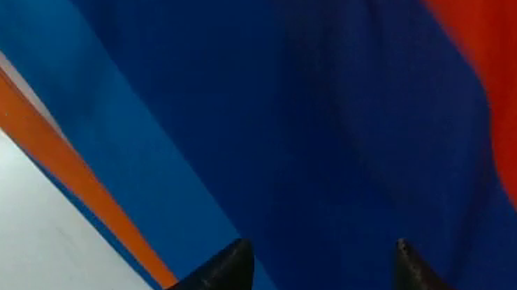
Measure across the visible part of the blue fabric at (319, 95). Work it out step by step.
Real size ~ 13.1 cm
Endpoints: (202, 179), (429, 17)
Apparent size = sqrt((429 - 202)**2 + (179 - 17)**2) = 279 px
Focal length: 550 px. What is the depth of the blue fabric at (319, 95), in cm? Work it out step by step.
Distance from the camera = focal length * real size / apparent size = 550 * 13.1 / 279 = 25.8 cm
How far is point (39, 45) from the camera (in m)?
0.22
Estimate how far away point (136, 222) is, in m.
0.25
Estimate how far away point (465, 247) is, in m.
0.28
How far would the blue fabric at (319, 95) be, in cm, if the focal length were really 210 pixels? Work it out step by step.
Distance from the camera = focal length * real size / apparent size = 210 * 13.1 / 279 = 9.9 cm
